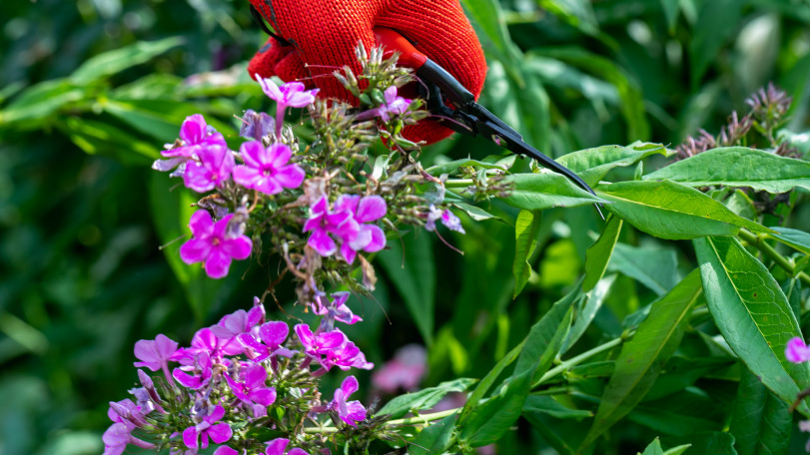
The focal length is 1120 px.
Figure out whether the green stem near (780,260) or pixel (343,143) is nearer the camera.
pixel (343,143)
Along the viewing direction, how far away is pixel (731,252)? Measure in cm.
47.6
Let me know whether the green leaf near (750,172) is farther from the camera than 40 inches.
no
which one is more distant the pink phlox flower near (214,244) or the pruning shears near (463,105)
pruning shears
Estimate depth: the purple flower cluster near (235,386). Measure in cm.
44.5
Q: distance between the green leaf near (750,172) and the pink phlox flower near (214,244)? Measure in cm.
21.5
